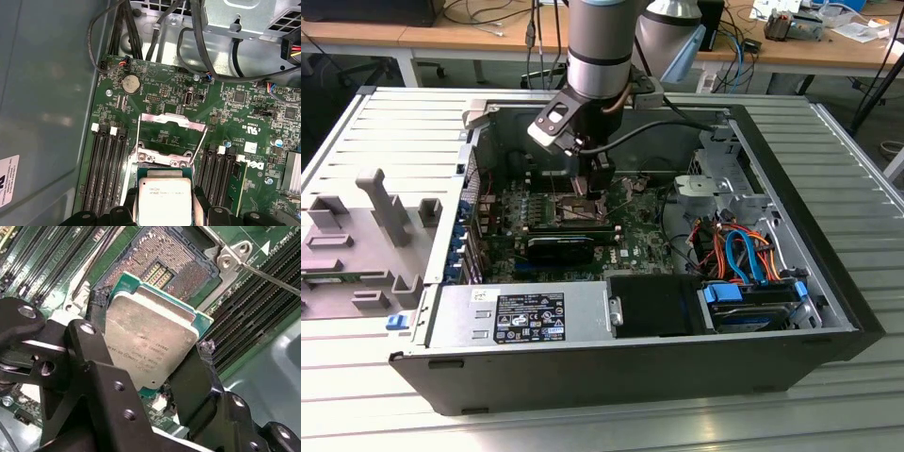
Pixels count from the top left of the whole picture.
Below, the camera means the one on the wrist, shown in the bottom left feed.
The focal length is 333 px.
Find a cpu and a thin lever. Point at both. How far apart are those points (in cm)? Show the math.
Cpu: at (151, 331), depth: about 14.7 cm
Thin lever: at (290, 289), depth: about 15.2 cm
Difference in the image plane: about 6.8 cm
Depth difference = 15.2 - 14.7 = 0.5 cm
Straight-line distance = sqrt(difference in the image plane^2 + depth difference^2) = sqrt(6.8^2 + 0.5^2) = 6.8 cm
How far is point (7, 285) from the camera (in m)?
0.188
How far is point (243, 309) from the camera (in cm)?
20.7
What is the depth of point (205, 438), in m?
0.112
